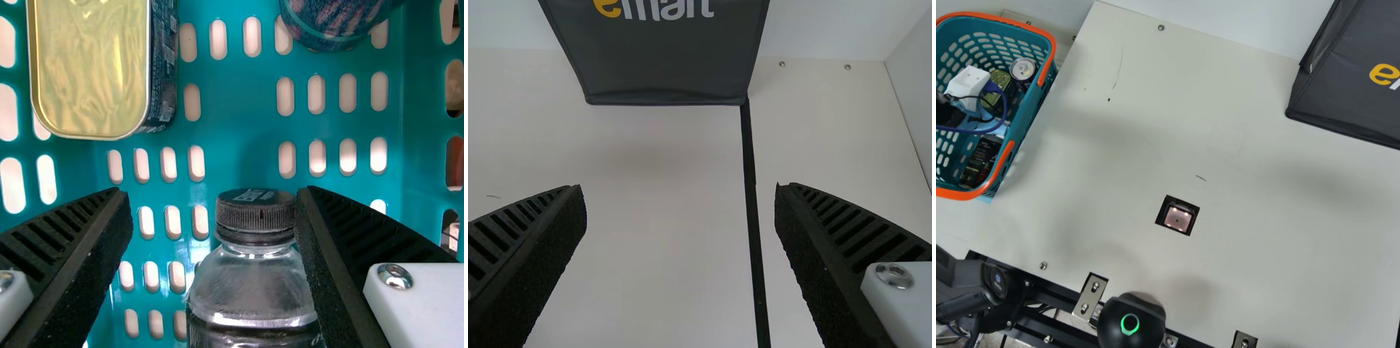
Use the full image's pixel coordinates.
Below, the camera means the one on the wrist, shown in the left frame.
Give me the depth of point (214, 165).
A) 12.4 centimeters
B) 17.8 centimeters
B
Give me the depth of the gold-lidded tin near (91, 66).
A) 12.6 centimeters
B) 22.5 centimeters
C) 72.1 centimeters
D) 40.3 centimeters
A
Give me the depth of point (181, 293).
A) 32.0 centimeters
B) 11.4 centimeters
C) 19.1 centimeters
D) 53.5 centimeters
C
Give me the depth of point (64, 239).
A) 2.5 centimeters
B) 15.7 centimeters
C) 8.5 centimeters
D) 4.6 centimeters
C
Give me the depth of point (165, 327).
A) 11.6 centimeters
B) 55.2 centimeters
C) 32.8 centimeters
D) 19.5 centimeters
D
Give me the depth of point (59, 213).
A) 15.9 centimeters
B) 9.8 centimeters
B
